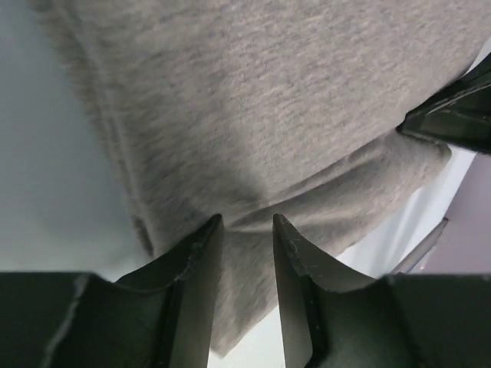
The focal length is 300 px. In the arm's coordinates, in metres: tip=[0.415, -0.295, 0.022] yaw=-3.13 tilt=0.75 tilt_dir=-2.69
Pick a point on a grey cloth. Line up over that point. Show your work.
Grey cloth: at (248, 110)
Going straight down, the gripper lands at: (243, 216)
Offset right in the image ≈ 0.004 m
Offset up in the image ≈ 0.054 m
Image right, in the arm's axes = (cos(yaw), sin(yaw)) = (cos(-3.13), sin(-3.13)) = (-1.000, -0.012)
Image up, in the arm's axes = (-sin(yaw), cos(yaw)) = (0.012, -1.000)
Move = offset right × image right + offset up × image up = 0.004 × (-1.000, -0.012) + 0.054 × (0.012, -1.000) = (-0.003, -0.054) m
Goal = tip + move = (0.415, -0.295) + (-0.003, -0.054) = (0.412, -0.349) m
Length of the move = √((-0.003)² + (-0.054)²) = 0.054 m
Lined up to begin with (within 0.02 m)? 0.054 ≥ 0.02, so no
